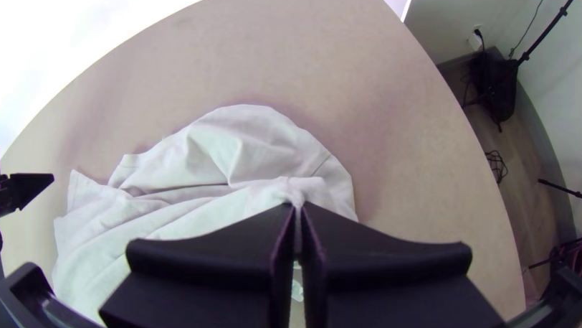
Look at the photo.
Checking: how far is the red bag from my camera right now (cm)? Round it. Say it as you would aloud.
no red bag in this image

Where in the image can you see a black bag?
(493, 82)

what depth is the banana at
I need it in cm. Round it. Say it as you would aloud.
no banana visible

